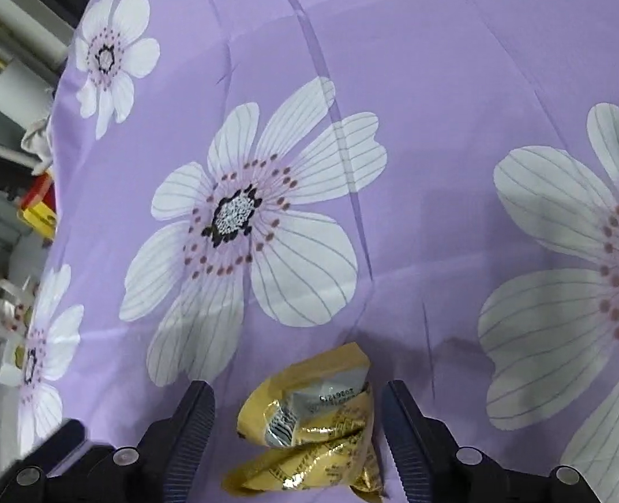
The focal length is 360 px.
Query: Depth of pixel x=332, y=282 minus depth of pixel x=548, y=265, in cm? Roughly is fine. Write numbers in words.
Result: five centimetres
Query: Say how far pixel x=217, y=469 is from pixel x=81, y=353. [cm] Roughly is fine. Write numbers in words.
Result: twenty centimetres
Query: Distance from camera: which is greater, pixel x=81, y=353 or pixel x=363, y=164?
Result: pixel x=81, y=353
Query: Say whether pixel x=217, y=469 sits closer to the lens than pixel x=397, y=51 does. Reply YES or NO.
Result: YES
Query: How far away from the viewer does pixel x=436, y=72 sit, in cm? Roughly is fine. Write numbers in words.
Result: twenty-four centimetres
